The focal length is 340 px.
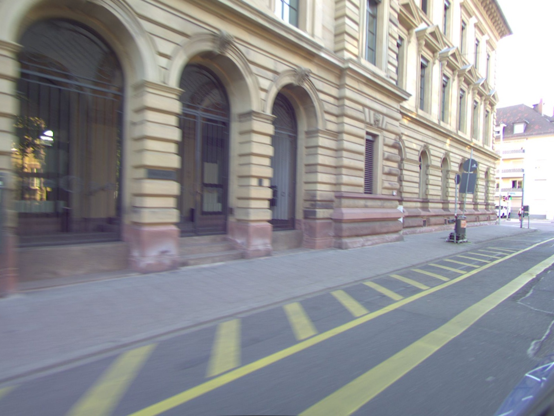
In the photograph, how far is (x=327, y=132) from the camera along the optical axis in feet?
35.6

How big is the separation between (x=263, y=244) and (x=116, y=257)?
3609 millimetres

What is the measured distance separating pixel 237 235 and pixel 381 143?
725 centimetres

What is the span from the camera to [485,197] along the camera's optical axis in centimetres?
2788

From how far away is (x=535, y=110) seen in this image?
52.5 meters

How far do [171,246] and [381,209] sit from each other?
8.44 m

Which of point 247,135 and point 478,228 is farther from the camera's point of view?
point 478,228

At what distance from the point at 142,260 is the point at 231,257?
7.60ft

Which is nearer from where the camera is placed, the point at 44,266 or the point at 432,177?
the point at 44,266

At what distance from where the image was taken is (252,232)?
28.1ft

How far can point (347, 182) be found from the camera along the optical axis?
448 inches

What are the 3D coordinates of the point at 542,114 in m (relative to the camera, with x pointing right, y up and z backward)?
(38.11, 12.92, -51.21)

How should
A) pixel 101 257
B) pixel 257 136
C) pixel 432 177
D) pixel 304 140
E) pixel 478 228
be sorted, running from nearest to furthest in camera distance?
pixel 101 257 < pixel 257 136 < pixel 304 140 < pixel 432 177 < pixel 478 228

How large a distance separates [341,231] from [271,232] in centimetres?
273

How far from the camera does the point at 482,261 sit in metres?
10.1

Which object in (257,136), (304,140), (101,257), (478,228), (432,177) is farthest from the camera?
(478,228)

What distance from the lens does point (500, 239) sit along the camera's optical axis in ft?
56.1

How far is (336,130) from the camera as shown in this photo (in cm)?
1126

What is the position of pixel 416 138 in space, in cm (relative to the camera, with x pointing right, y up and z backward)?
(703, 339, -1772)

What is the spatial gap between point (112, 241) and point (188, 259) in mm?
1579

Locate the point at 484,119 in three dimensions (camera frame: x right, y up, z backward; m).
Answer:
(16.38, 6.73, -27.90)

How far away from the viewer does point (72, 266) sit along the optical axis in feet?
19.6
